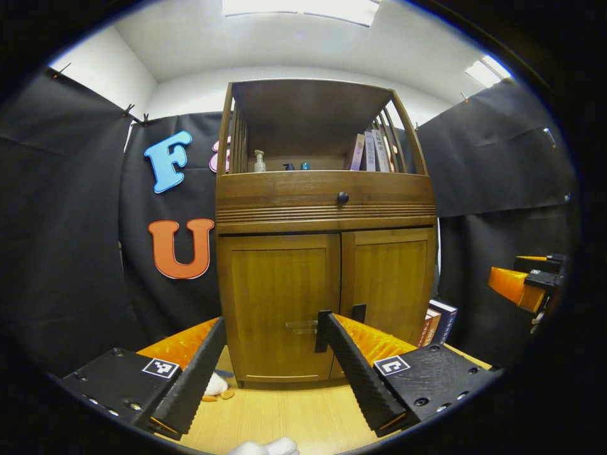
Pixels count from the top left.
Prompt: Which object has the greater depth, the spot at x=220, y=212 or the spot at x=356, y=351?
Response: the spot at x=220, y=212

Prompt: Compare the depth of the spot at x=430, y=139 and the cabinet at x=325, y=209; which is closer to the camera?
Response: the cabinet at x=325, y=209

Prompt: Check which of the spot at x=274, y=105 and the spot at x=192, y=270 is farther from the camera.
Response: the spot at x=192, y=270

Prompt: Determine the distance from the spot at x=192, y=270 to the spot at x=356, y=351.
Response: 803mm

